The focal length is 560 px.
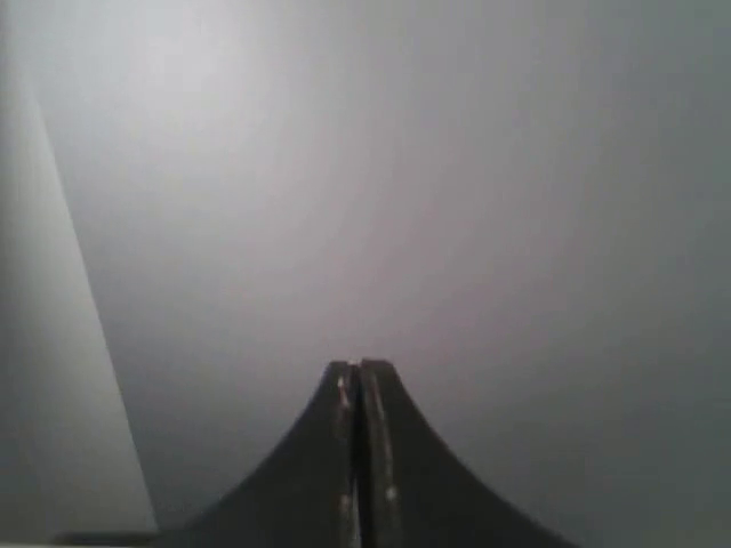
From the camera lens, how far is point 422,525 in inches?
2.47

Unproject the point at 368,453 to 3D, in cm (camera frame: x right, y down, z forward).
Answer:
(0.1, 3.2, 9.0)

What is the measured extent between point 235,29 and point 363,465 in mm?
206

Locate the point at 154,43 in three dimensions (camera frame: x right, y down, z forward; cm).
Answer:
(-9.1, -8.9, 24.6)

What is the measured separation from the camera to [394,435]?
8.6cm

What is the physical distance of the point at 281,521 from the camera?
0.06 m

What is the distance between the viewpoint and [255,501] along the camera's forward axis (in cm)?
6.8

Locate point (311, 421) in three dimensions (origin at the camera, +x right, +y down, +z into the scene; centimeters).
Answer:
(-0.8, 2.7, 8.9)

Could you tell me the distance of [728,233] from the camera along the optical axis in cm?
23.8

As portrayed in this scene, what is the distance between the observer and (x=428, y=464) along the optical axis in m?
0.08

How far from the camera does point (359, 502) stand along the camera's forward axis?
96 millimetres

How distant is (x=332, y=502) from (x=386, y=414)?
0.03 meters

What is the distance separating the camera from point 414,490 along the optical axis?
0.07 m

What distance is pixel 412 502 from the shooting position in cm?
6.8
